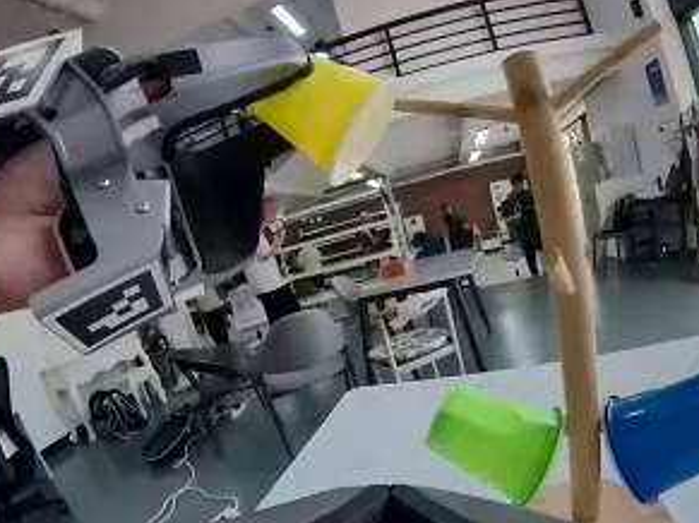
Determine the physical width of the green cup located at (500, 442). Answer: It measures about 5.4 cm.
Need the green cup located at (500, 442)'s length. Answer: About 7.6 cm.
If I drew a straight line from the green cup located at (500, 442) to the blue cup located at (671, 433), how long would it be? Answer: Best guess: 10.0 cm.
